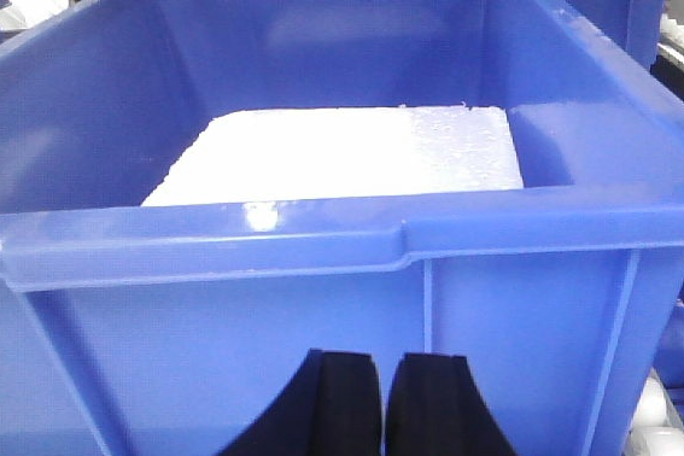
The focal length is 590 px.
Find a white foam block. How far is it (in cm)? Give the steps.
Location: (348, 150)
Edge pixels: (179, 159), (512, 144)
Size in the image = sqrt((512 - 179)**2 + (159 - 144)**2) = 333 px
Actual size ~ 24.3 cm
Distance = focal length * actual size / size in the image = 590 * 24.3 / 333 = 43.1 cm
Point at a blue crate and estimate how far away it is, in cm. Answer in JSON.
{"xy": [360, 327], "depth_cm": 21.3}
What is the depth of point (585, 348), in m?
0.226
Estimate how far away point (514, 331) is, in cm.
22.0
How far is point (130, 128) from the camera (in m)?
0.464
